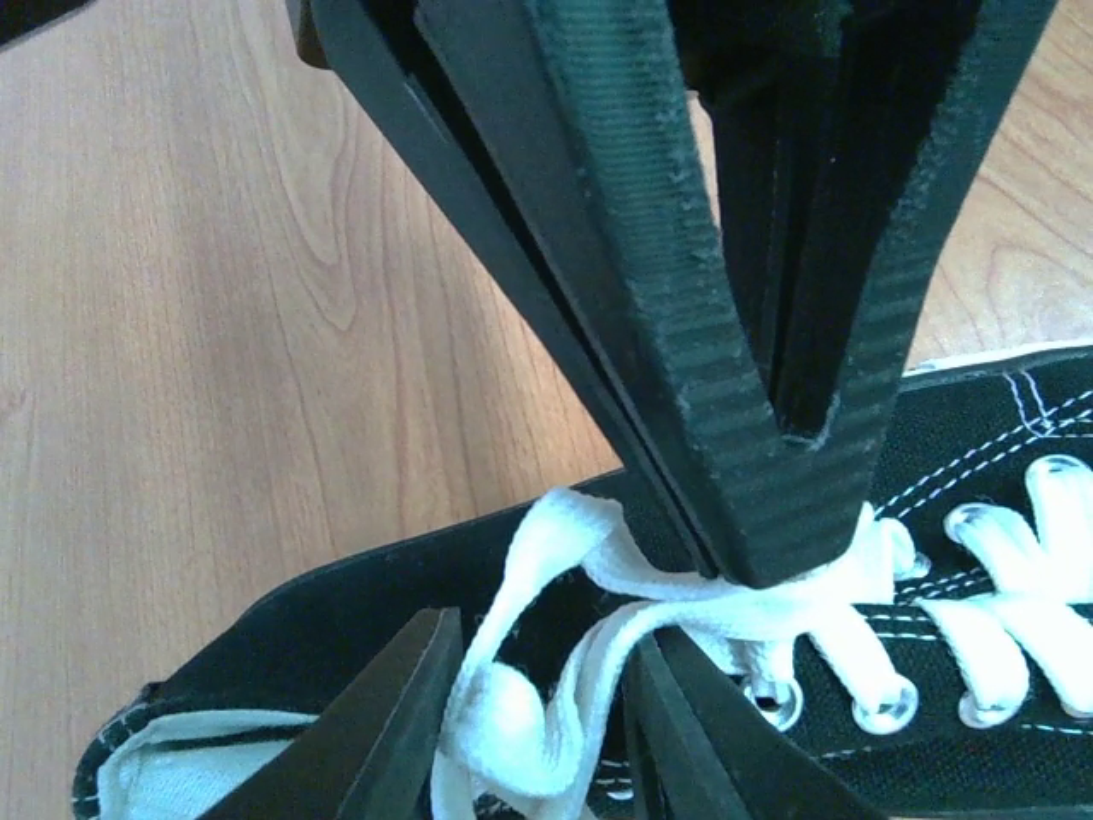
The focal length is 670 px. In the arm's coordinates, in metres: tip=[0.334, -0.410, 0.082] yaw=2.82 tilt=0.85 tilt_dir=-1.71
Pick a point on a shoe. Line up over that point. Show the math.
Shoe: pixel (924, 665)
Spot straight below the gripper: (545, 654)
Offset right in the picture ≈ 0.054 m
Offset up in the picture ≈ -0.001 m
Picture right, in the arm's axes = (cos(yaw), sin(yaw)) = (cos(2.82), sin(2.82)) = (-0.949, 0.316)
Picture up, in the arm's axes = (-sin(yaw), cos(yaw)) = (-0.316, -0.949)
Move = offset right × picture right + offset up × picture up = 0.054 × (-0.949, 0.316) + (-0.001) × (-0.316, -0.949) = (-0.051, 0.018) m
New position = tip + move = (0.334, -0.410) + (-0.051, 0.018) = (0.283, -0.392) m
Distance to move = √((-0.051)² + 0.018²) = 0.054 m
Already lined up (within 0.02 m)? 0.054 ≥ 0.02, so no
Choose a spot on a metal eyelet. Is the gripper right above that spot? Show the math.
Metal eyelet: pixel (890, 718)
Spot straight below the gripper: (545, 654)
Offset right in the picture ≈ 0.048 m
Offset up in the picture ≈ -0.009 m
Picture right, in the arm's axes = (cos(yaw), sin(yaw)) = (cos(2.82), sin(2.82)) = (-0.949, 0.316)
Picture up, in the arm's axes = (-sin(yaw), cos(yaw)) = (-0.316, -0.949)
Move = offset right × picture right + offset up × picture up = 0.048 × (-0.949, 0.316) + (-0.009) × (-0.316, -0.949) = (-0.043, 0.024) m
New position = tip + move = (0.334, -0.410) + (-0.043, 0.024) = (0.291, -0.386) m
Distance to move = √((-0.043)² + 0.024²) = 0.049 m
Lined up (within 0.02 m)? 0.049 ≥ 0.02, so no
